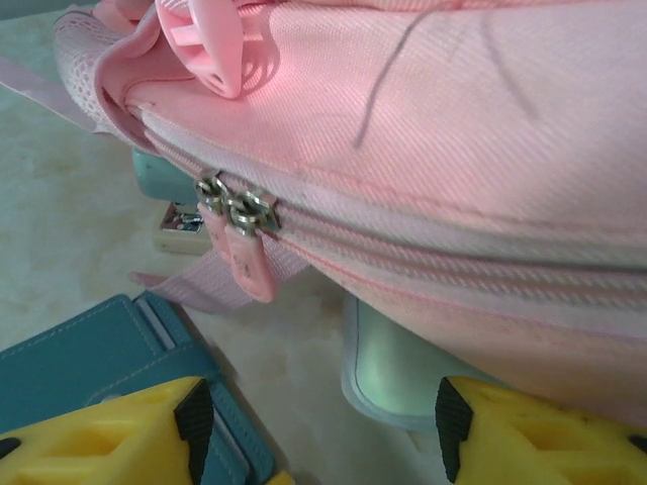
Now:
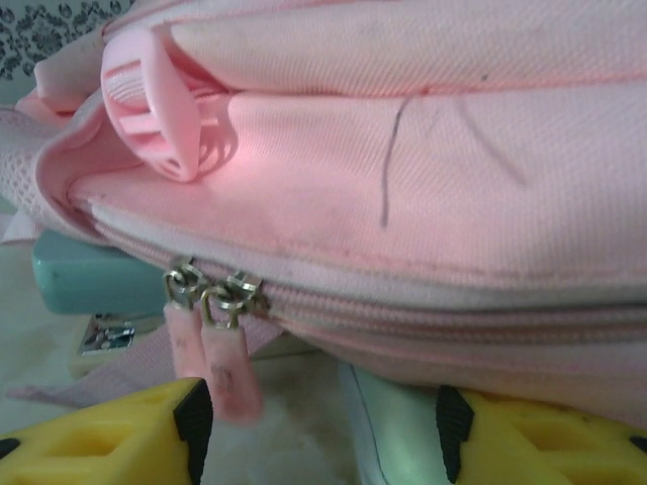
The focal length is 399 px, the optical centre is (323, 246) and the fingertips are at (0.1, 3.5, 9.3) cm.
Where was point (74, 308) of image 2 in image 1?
[160, 195]
